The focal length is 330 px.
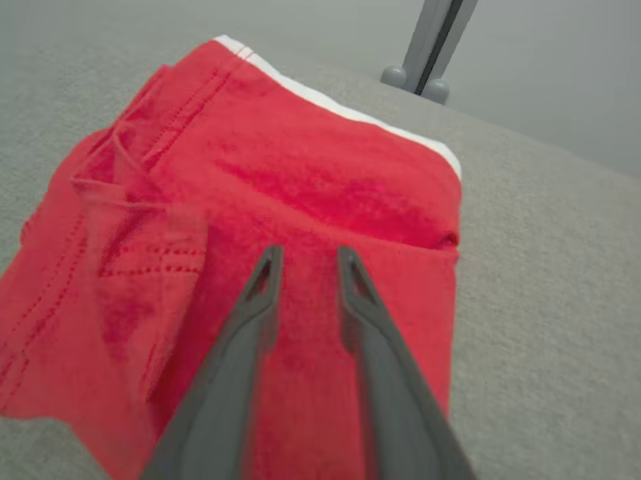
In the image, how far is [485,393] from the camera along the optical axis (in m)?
0.13

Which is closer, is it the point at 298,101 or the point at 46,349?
the point at 46,349

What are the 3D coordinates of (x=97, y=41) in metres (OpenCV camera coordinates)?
(-0.171, -0.152, 0.239)

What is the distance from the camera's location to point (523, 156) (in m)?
0.24

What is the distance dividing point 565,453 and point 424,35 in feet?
1.68

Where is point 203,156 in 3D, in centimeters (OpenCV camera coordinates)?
(-4.3, -3.1, 11.9)

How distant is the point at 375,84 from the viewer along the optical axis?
0.27 m

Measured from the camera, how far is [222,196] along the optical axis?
0.11 metres

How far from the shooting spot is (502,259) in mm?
172

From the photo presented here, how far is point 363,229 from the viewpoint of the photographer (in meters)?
0.12

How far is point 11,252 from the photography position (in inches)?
5.18

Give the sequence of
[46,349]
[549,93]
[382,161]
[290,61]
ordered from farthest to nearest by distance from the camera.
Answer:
1. [549,93]
2. [290,61]
3. [382,161]
4. [46,349]

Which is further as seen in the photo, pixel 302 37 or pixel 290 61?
pixel 302 37

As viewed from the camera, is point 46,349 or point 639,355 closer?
point 46,349

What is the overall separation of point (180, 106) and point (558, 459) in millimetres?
198

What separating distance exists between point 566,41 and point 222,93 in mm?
492

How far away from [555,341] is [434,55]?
0.47m

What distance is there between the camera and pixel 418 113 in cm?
25.0

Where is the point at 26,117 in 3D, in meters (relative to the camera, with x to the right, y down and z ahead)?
(-0.168, -0.070, 0.177)

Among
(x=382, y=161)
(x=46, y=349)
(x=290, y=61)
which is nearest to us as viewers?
(x=46, y=349)

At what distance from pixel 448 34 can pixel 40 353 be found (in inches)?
21.95

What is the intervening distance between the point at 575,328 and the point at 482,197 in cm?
8.4

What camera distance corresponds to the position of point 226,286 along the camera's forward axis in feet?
0.34
